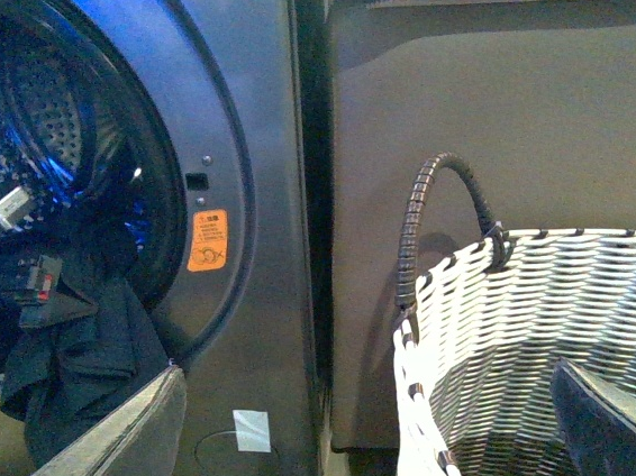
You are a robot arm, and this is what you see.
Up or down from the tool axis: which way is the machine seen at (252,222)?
Down.
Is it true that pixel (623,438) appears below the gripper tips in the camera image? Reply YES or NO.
YES.
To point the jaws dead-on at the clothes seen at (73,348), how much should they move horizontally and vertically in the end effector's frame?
Left 10 inches, down 8 inches.
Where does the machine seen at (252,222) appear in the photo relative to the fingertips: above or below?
Above.
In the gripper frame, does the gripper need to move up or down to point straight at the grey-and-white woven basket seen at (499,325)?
Down.
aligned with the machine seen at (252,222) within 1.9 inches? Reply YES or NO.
NO.
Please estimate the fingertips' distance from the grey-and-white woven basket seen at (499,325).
14 inches.
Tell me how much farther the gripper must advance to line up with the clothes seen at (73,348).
10 inches.
